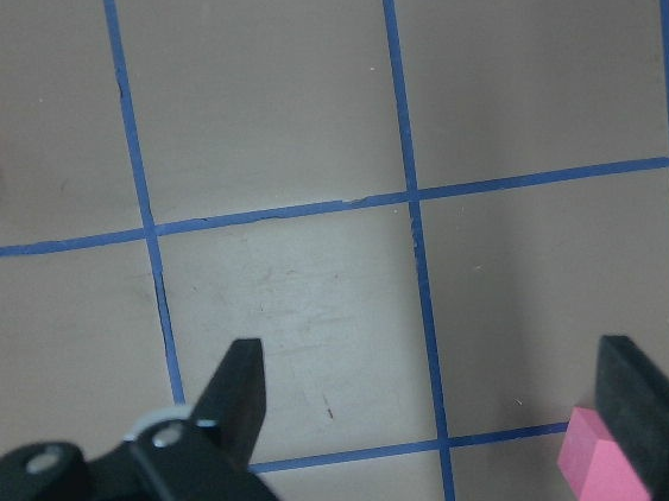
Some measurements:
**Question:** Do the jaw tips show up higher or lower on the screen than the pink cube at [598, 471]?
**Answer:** higher

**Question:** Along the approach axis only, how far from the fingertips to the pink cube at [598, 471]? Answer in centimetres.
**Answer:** 26.3 centimetres

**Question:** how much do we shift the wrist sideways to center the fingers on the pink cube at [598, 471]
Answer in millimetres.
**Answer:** right 156 millimetres

